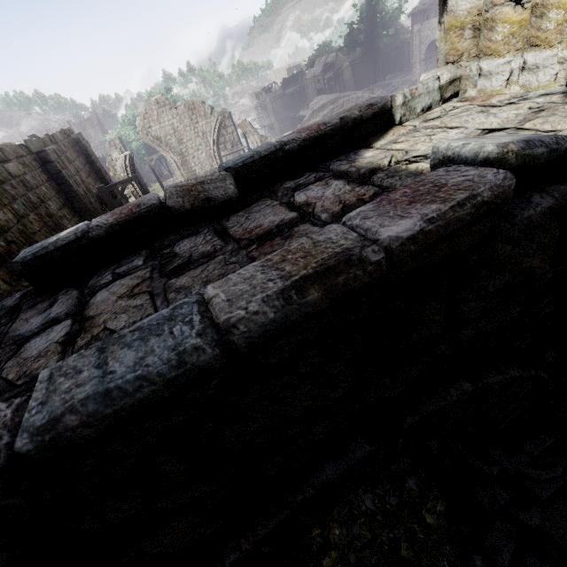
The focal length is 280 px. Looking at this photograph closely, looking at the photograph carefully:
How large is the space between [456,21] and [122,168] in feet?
69.1

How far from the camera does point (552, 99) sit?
6.79 ft

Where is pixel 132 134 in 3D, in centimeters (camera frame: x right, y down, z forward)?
(-2058, -2034, 3862)

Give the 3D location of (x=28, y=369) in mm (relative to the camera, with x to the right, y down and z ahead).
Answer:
(-1243, 422, 1384)

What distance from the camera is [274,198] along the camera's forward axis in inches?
86.6

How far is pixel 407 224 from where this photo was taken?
900 millimetres

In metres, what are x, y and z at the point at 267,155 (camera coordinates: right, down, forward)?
(-0.14, -1.06, 2.35)

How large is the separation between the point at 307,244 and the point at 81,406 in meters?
0.80

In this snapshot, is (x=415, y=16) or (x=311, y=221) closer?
(x=311, y=221)

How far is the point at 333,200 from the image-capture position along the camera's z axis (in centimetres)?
184

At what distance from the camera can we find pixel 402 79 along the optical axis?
4462cm

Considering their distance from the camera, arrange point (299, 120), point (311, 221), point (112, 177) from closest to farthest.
point (311, 221) < point (112, 177) < point (299, 120)

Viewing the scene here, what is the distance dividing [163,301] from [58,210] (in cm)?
1036

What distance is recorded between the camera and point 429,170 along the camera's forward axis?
177cm

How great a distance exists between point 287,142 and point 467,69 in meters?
1.96

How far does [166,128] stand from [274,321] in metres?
22.0

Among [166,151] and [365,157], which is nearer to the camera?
[365,157]

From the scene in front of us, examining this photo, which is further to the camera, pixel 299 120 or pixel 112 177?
pixel 299 120

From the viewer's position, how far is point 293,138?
2.40 metres

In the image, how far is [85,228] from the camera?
2.13 m

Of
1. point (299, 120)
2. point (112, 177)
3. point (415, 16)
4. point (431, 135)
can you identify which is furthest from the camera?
point (299, 120)

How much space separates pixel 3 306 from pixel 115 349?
2.06 meters

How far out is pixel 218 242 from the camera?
1.88 meters
